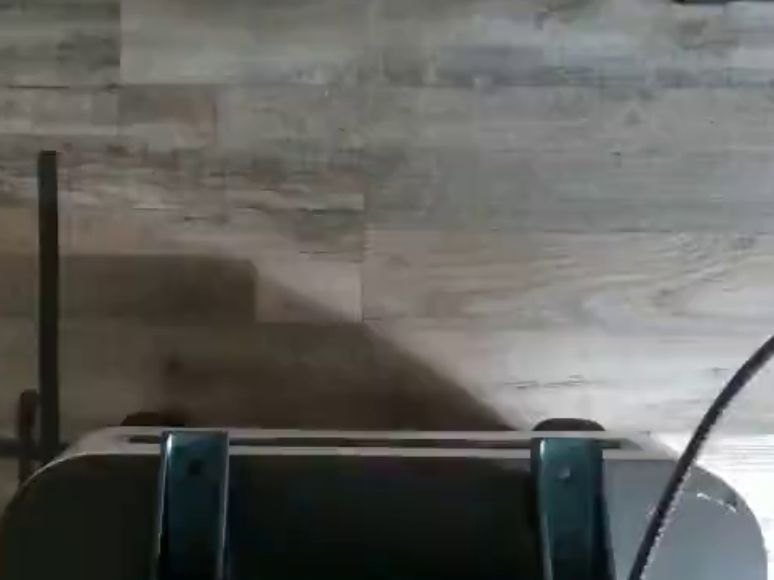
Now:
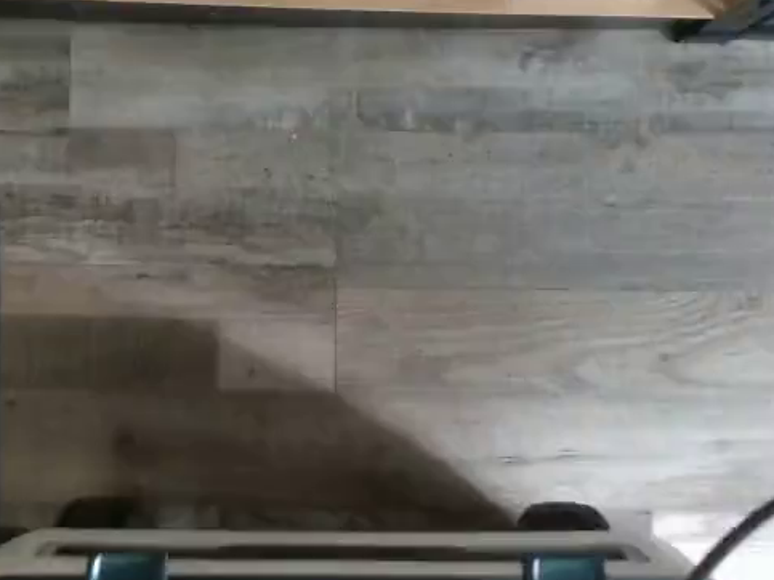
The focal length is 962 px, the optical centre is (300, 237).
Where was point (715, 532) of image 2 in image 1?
[709, 452]
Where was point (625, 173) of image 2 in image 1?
[631, 125]
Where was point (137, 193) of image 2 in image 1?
[182, 143]
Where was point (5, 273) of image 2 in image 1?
[63, 216]
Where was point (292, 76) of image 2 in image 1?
[324, 35]
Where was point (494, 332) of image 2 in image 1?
[508, 270]
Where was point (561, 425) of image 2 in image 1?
[569, 354]
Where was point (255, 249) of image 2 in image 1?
[290, 194]
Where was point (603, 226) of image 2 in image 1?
[609, 173]
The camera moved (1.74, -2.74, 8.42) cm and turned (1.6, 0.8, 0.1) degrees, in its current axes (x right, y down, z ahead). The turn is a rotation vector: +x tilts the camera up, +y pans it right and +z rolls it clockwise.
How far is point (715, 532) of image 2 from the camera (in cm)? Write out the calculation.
Same point in image 1: (709, 452)
Lens distortion: small
Corrected for the turn = (709, 452) rotated by (-1.6, -0.8, -0.1) degrees = (696, 478)
Parallax in y = 478 - 532 = -54 px
Pixels from centre = 478 - 237 = 241 px
Depth = (focal length × move down - pixels from centre × move ahead) / parallax = (962 × (-2.74) - 241 × 8.42) / (-54) = (-2635.88 - 2029.22) / (-54) = -4665.1 / (-54) = 86.4 cm
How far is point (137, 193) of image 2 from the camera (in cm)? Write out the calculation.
Same point in image 1: (182, 143)
Lens distortion: small
Corrected for the turn = (182, 143) rotated by (-1.6, -0.8, -0.1) degrees = (168, 170)
Parallax in x = 168 - 137 = 31 px
Pixels from centre = 168 - 300 = -132 px
Depth = (focal length × move right - pixels from centre × move ahead) / parallax = (962 × 1.74 - (-132) × 8.42) / 31 = (1673.88 - (-1111.44)) / 31 = 2785.32 / 31 = 89.8 cm
